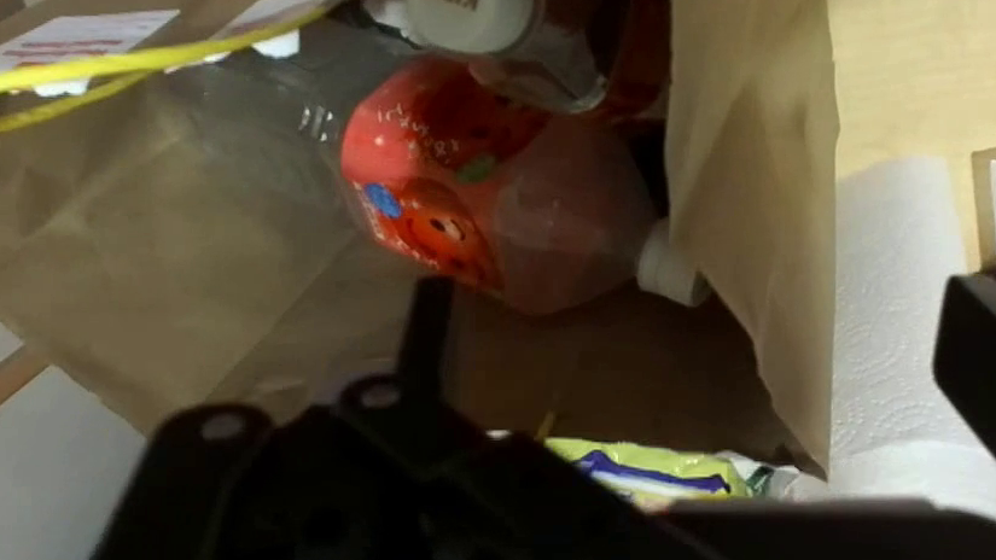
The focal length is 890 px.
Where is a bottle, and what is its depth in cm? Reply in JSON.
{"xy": [499, 185], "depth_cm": 31.4}
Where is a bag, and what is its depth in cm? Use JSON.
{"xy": [187, 302], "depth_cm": 44.3}
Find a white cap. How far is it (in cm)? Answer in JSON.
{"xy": [482, 18], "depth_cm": 26.9}
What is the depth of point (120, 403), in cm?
39.8
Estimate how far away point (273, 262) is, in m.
0.487
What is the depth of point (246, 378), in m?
0.435
